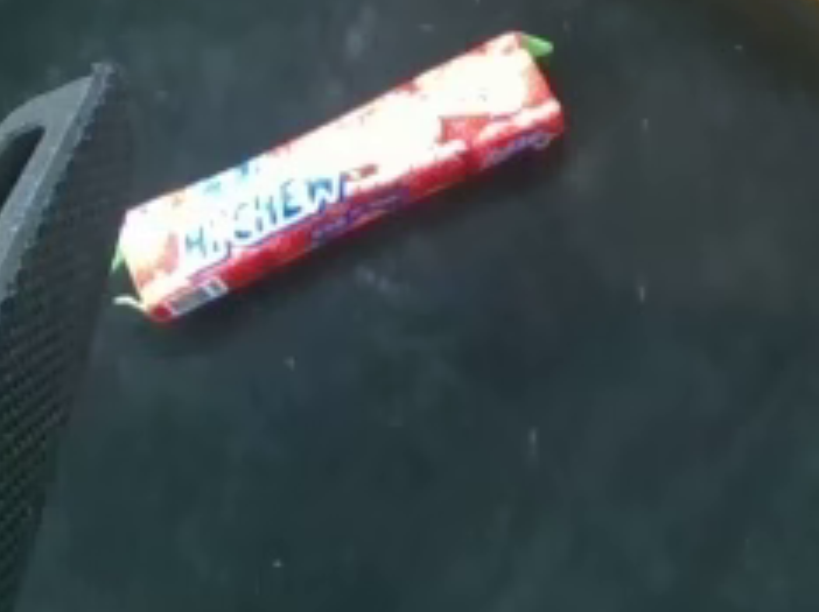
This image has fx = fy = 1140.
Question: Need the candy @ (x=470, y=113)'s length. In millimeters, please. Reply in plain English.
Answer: It's about 126mm long.

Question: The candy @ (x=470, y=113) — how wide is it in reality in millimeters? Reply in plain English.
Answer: 29mm, roughly.

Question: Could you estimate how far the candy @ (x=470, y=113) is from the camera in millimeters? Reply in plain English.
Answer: Roughly 316mm from the viewpoint.

